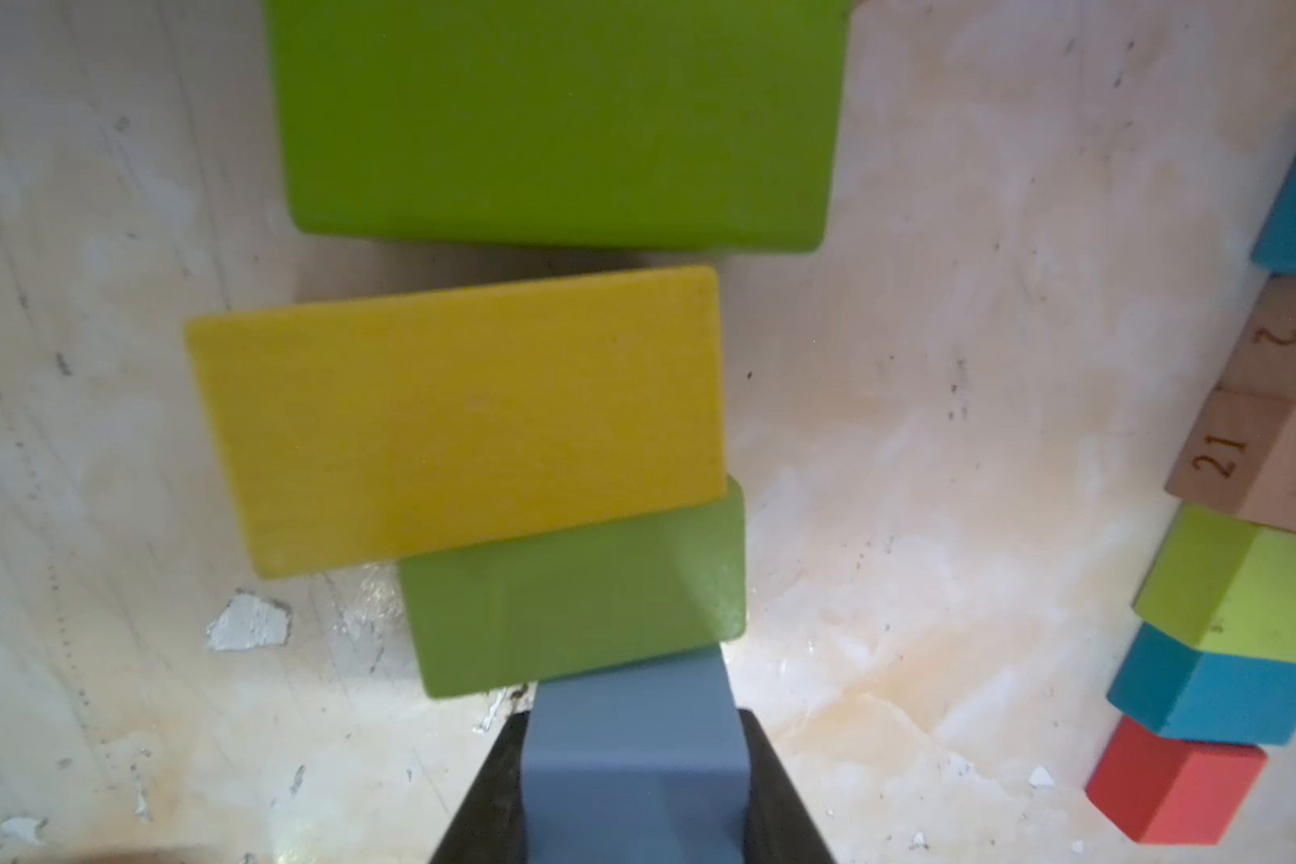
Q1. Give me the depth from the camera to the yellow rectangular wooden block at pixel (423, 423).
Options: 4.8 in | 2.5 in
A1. 2.5 in

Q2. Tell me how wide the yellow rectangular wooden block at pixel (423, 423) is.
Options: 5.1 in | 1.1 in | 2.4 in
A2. 1.1 in

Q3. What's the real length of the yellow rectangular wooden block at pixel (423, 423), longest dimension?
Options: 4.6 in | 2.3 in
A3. 2.3 in

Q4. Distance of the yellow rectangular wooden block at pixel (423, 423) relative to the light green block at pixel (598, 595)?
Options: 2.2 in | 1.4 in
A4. 1.4 in

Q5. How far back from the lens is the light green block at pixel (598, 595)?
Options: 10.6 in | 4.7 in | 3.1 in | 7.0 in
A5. 3.1 in

